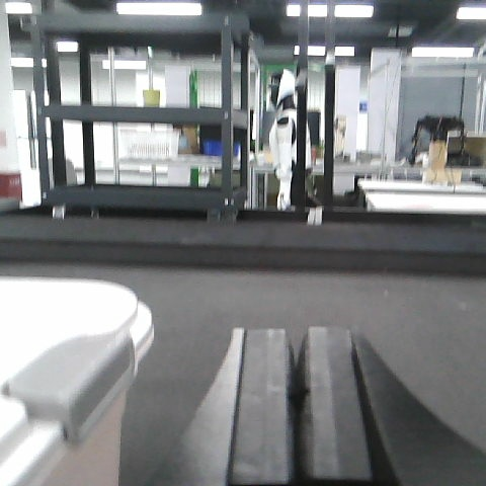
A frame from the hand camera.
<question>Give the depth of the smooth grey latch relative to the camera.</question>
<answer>~0.219 metres</answer>
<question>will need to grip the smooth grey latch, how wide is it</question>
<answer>~0.039 metres</answer>
